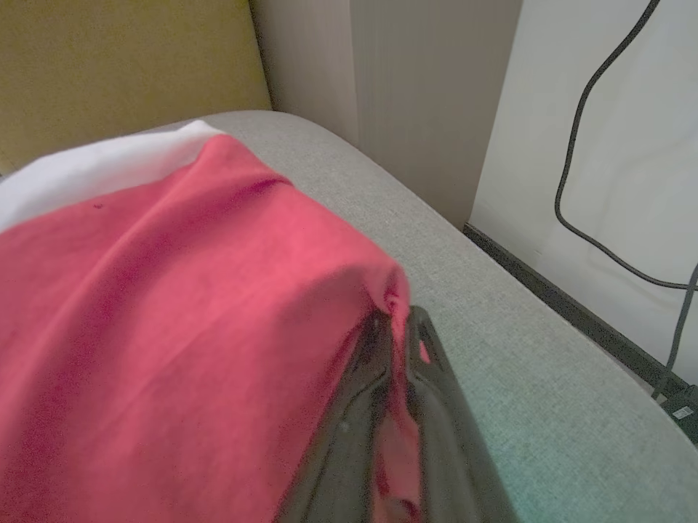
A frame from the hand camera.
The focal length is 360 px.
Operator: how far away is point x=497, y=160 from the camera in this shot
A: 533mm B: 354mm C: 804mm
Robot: A
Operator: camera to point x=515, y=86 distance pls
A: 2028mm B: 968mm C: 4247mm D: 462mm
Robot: D
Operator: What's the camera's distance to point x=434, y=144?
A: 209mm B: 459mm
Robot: B
